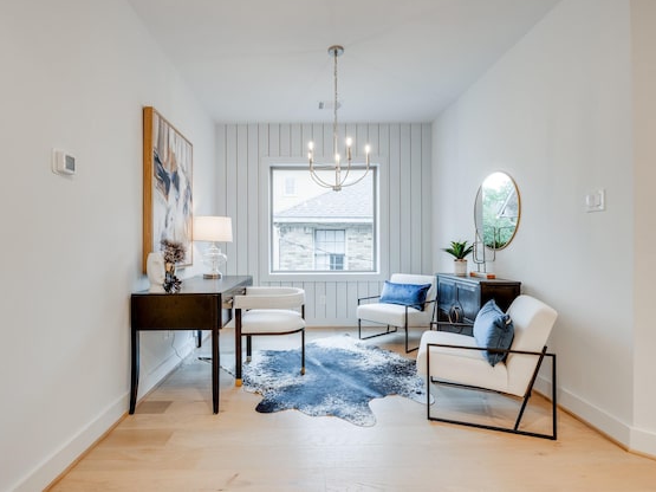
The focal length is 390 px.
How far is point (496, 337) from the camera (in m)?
2.34
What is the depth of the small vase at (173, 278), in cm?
264.3
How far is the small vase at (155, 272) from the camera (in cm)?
259.0
